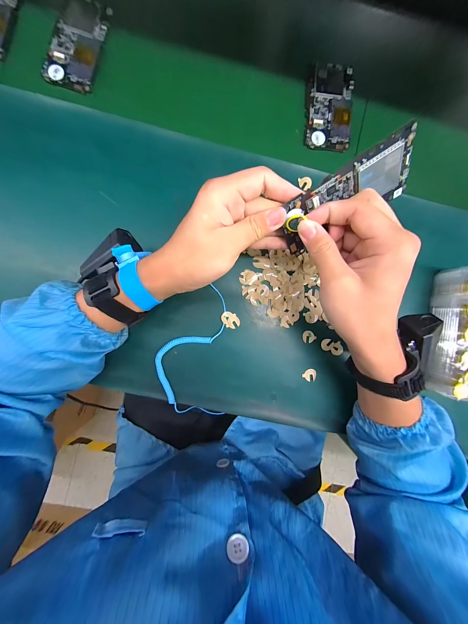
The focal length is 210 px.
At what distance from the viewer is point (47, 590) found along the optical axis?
133 mm

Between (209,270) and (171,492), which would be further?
(171,492)

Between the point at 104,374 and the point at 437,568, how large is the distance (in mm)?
401

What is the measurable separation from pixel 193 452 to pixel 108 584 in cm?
21.1

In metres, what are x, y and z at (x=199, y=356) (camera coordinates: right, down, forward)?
(-0.048, 0.063, 0.297)

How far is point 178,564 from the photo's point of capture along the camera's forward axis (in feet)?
0.530

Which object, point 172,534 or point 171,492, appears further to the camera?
point 171,492

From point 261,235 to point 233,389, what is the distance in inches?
8.21

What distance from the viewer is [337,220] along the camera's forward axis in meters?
0.186

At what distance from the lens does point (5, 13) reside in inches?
11.01

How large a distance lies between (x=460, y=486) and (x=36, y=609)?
38.8cm

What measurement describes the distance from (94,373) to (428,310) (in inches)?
18.41

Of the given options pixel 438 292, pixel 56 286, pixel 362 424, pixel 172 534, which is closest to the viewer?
pixel 172 534

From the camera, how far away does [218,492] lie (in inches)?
9.31

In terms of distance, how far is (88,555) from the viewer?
15.3 centimetres

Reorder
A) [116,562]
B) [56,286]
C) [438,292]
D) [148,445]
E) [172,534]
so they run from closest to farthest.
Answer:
[116,562] < [172,534] < [56,286] < [438,292] < [148,445]

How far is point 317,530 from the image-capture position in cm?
24.7

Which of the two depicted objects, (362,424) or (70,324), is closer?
(70,324)

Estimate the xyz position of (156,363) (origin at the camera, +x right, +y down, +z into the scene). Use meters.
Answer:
(-0.103, 0.068, 0.285)

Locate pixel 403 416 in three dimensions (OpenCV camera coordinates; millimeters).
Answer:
(177, 109, 222)

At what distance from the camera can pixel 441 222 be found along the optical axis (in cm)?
30.5

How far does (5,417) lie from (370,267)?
1.198ft

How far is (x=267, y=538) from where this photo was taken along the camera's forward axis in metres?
0.201
